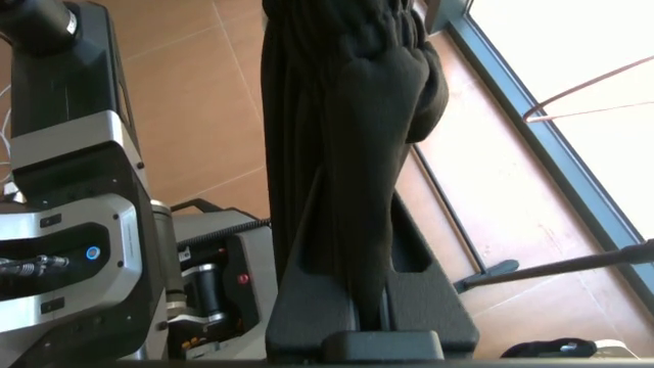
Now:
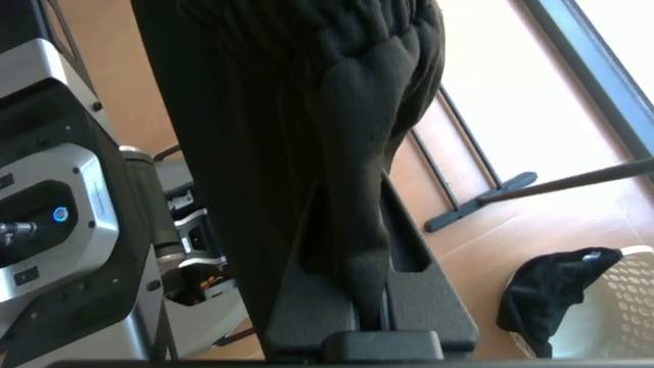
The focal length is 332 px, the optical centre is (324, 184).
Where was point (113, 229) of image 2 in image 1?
[137, 270]
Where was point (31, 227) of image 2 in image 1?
[64, 261]
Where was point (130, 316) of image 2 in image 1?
[139, 351]
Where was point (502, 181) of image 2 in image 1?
[486, 266]
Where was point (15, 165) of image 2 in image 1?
[65, 207]
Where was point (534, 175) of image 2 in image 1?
[516, 263]
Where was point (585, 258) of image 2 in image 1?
[562, 348]
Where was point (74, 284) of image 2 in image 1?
[91, 317]
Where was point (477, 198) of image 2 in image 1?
[462, 281]
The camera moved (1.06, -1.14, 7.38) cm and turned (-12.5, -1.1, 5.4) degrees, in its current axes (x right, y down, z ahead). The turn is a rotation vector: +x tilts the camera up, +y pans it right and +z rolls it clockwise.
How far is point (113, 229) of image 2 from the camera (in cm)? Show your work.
Same point in image 1: (137, 270)
Lens distortion: small
Corrected for the turn = (137, 270) rotated by (12.5, 1.1, -5.4) degrees = (157, 211)
Shift in x = 157 − 113 = 44 px
Pixels from centre = 157 − 324 = -167 px
Depth = (focal length × move right − pixels from centre × move ahead) ÷ shift = (332 × 1.06 − (-167) × 7.38) ÷ 44 = (351.92 − (-1232.46)) ÷ 44 = 1584.38 ÷ 44 = 36.0 cm
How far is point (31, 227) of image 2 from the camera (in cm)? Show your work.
Same point in image 1: (64, 261)
Lens distortion: too large to triangulate
Depth ≈ 36.4 cm
